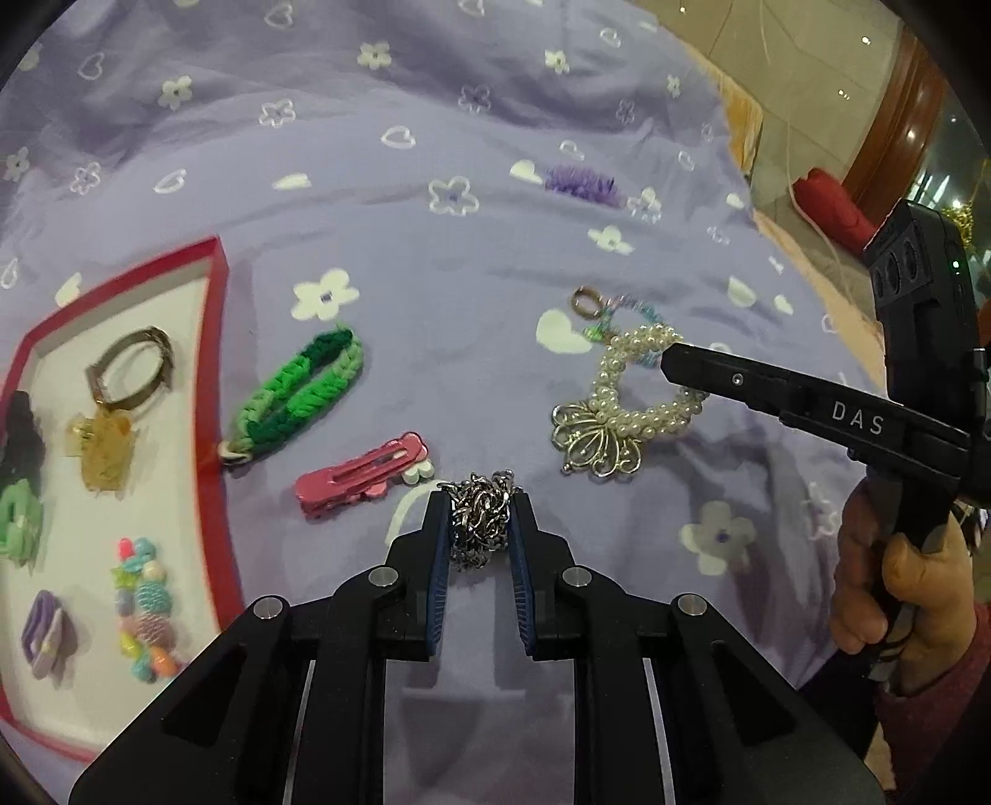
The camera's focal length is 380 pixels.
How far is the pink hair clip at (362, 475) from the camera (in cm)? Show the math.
True size ≈ 1.8 cm
Edge pixels: (355, 457), (372, 498)
Apparent size = √((372 - 355)² + (498 - 457)²) = 44 px
Distance = focal length × true size / apparent size = 380 × 1.8 / 44 = 15.5 cm
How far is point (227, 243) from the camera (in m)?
0.223
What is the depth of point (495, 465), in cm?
17.4
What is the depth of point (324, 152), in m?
0.294
